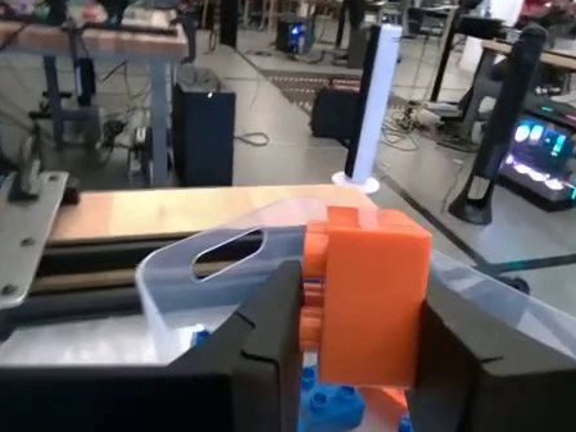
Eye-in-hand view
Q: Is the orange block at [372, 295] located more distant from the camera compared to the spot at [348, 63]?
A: No
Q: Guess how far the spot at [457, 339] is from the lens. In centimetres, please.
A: Approx. 6.5 centimetres
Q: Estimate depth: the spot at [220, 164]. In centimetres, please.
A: Approx. 201.6 centimetres
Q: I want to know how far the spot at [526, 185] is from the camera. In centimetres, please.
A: Approx. 248.8 centimetres
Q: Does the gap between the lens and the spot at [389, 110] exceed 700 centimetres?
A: No
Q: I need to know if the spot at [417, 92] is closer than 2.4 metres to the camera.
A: No
